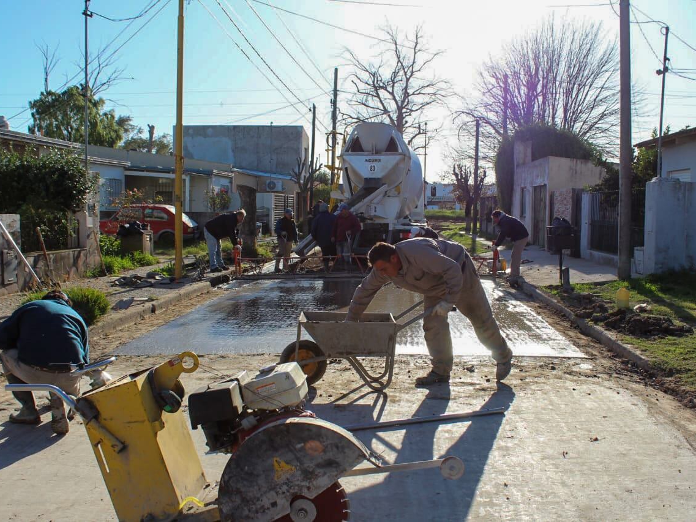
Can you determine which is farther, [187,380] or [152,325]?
[152,325]

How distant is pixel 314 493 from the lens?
121 inches

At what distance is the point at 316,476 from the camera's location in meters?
3.07

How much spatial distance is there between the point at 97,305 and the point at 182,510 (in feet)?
21.5

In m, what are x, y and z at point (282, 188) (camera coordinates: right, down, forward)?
(-4.37, -4.83, 43.72)

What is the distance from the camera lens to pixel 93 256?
49.0ft

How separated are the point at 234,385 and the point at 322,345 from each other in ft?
8.13

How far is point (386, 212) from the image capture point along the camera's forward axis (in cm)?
1795

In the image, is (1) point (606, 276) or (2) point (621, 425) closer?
(2) point (621, 425)

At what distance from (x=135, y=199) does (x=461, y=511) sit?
2490 cm

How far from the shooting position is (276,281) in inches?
592

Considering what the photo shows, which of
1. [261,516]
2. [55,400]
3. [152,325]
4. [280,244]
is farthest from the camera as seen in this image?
[280,244]

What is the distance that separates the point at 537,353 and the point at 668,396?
5.78 ft

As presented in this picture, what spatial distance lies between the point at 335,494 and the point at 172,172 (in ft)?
96.9

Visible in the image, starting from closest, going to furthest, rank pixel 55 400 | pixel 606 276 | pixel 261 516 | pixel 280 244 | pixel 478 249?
1. pixel 261 516
2. pixel 55 400
3. pixel 606 276
4. pixel 280 244
5. pixel 478 249

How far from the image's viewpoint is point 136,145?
226 feet

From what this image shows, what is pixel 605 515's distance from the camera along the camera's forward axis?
3559 millimetres

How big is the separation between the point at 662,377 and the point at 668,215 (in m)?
7.23

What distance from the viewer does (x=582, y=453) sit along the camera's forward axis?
4453 millimetres

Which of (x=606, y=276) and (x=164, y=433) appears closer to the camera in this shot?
(x=164, y=433)

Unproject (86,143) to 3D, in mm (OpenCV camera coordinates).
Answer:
(-6675, -2997, 16797)

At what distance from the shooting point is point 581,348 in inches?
312

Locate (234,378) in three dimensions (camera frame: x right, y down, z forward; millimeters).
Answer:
(-574, 593, 3304)
